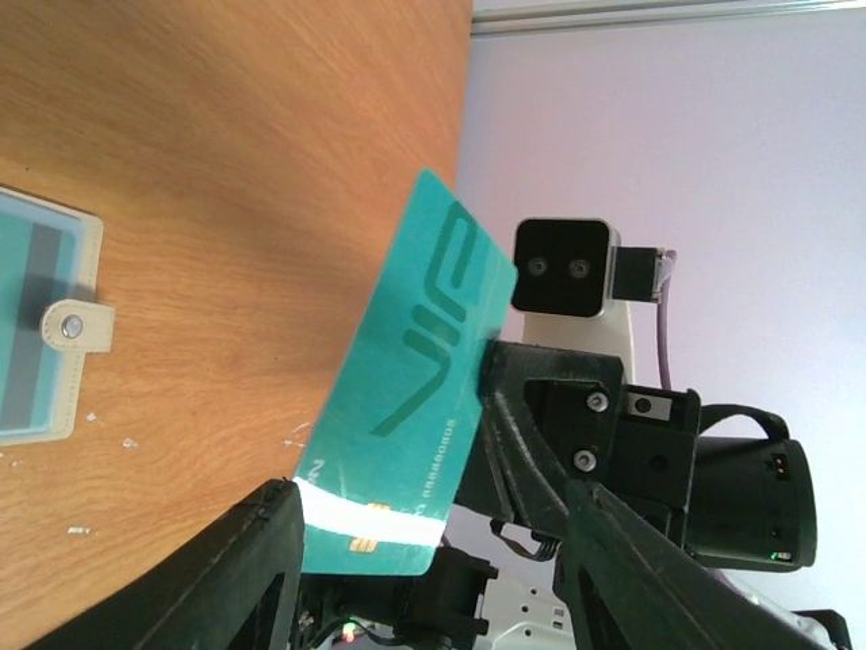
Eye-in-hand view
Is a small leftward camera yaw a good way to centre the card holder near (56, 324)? yes
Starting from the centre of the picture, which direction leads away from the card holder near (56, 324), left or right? right
